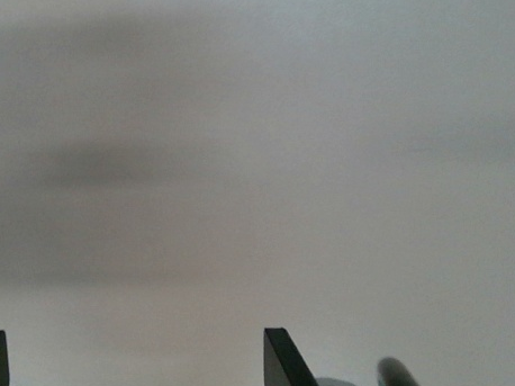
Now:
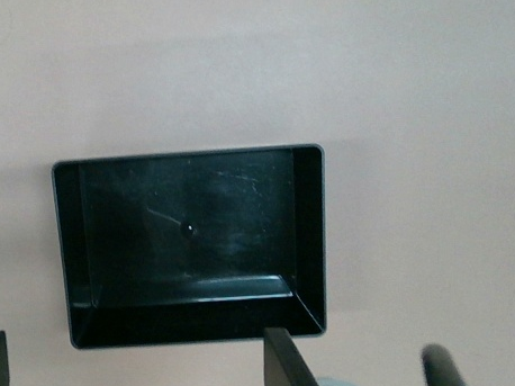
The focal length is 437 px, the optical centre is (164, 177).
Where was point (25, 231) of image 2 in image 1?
[59, 182]
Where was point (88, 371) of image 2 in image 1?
[145, 360]
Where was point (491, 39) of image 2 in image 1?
out of view
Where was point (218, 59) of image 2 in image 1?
out of view
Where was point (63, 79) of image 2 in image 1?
out of view
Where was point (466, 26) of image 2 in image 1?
out of view
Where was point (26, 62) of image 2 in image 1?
out of view
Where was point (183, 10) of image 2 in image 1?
out of view
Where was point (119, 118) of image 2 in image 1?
[215, 10]
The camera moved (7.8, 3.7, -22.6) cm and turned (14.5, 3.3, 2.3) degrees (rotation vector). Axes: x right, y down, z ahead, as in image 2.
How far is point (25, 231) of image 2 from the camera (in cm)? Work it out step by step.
In image 1: (59, 182)
Lens distortion: small
Without the rotation = (59, 182) rotated by (-14.5, -3.3, -2.3) degrees = (30, 301)
Shift in y = 301 - 231 = 70 px
Pixels from centre = 301 - 177 = 124 px
Depth = (focal length * move down - pixels from centre * move ahead) / shift = (437 * 3.7 - 124 * (-22.6)) / 70 = (1616.9 - (-2802.4)) / 70 = 4419.3 / 70 = 63.1 cm
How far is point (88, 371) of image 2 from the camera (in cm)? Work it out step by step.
In image 1: (145, 360)
Lens distortion: small
Without the rotation = (145, 360) rotated by (-14.5, -3.3, -2.3) degrees = (126, 511)
Shift in y = 511 - 371 = 140 px
Pixels from centre = 511 - 177 = 334 px
Depth = (focal length * move down - pixels from centre * move ahead) / shift = (437 * 3.7 - 334 * (-22.6)) / 140 = (1616.9 - (-7548.4)) / 140 = 9165.3 / 140 = 65.5 cm
